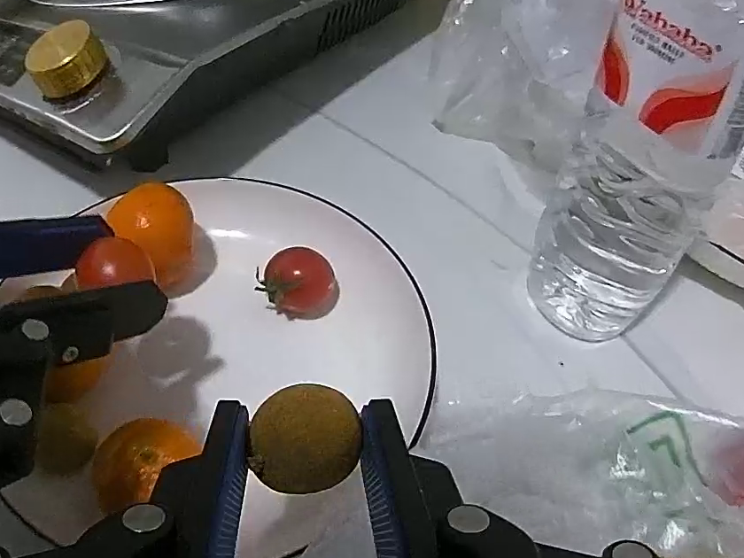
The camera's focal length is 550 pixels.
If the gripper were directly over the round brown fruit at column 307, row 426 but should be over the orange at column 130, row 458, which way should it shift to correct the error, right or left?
Left

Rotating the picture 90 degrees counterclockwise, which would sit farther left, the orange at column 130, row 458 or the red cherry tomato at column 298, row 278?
The red cherry tomato

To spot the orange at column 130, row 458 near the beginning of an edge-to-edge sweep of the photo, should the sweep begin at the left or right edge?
Left

